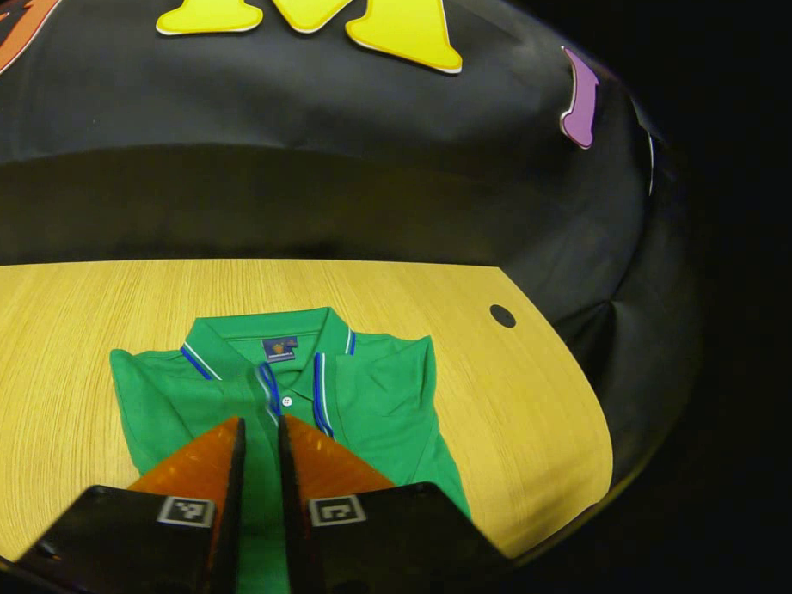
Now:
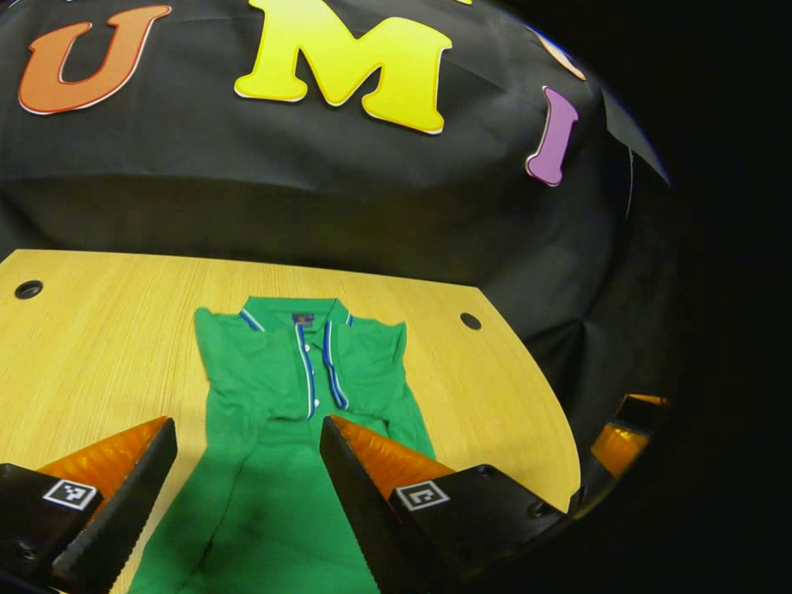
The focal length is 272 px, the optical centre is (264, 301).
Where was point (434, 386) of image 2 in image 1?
[473, 427]
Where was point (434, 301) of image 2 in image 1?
[457, 292]
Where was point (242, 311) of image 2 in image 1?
[185, 346]
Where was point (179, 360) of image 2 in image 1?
[94, 432]
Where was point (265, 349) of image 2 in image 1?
[218, 413]
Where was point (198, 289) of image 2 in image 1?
[126, 309]
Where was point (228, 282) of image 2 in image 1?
[169, 294]
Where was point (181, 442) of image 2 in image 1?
hidden
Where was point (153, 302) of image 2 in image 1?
[61, 335]
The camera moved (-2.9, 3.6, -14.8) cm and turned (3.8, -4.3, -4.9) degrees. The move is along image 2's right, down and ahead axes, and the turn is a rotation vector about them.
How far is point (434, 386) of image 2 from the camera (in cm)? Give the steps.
In image 1: (473, 427)
Lens distortion: too large to triangulate
Depth ≈ 30.1 cm
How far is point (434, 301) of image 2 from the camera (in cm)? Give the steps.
In image 1: (457, 292)
Lens distortion: too large to triangulate
Depth ≈ 43.9 cm
